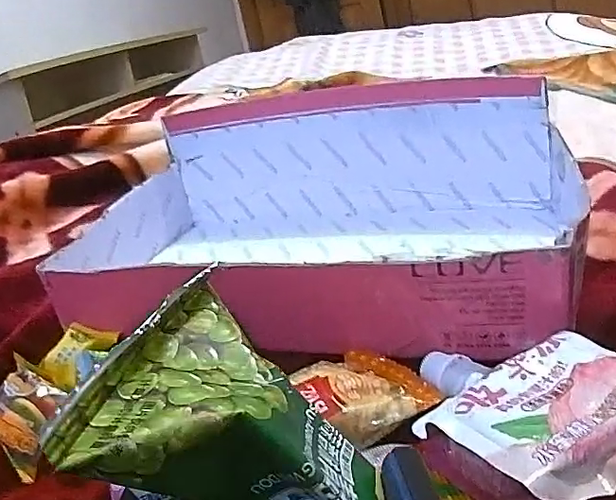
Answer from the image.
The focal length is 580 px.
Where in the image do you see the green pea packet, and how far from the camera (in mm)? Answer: (236, 463), 90 mm
